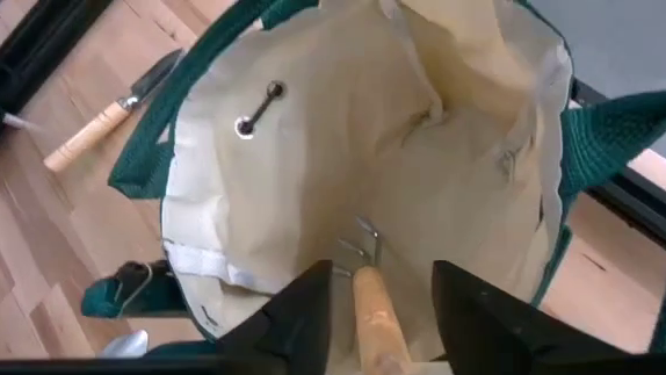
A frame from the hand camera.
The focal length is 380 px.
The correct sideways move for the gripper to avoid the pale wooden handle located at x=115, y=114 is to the right.
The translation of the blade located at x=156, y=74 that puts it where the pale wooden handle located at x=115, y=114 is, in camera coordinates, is 1.5 inches left, 1.6 inches down and 0.1 inches back.
